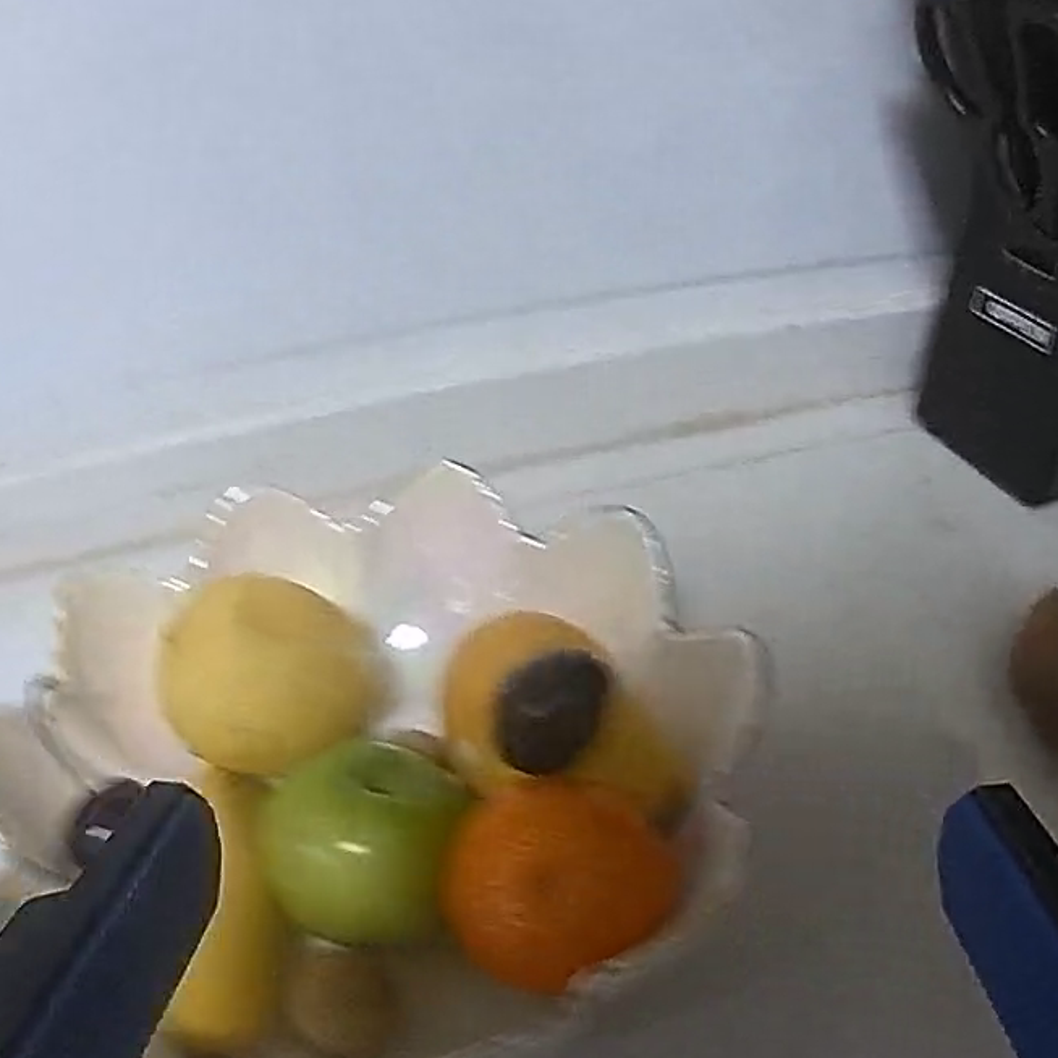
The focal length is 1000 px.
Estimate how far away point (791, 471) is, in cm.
40.2
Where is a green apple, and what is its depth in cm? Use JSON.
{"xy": [351, 824], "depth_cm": 20.9}
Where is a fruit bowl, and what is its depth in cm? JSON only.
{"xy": [442, 560], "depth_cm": 29.7}
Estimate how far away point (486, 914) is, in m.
0.19
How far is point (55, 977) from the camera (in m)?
0.07
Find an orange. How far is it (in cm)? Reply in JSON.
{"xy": [558, 876], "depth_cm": 19.3}
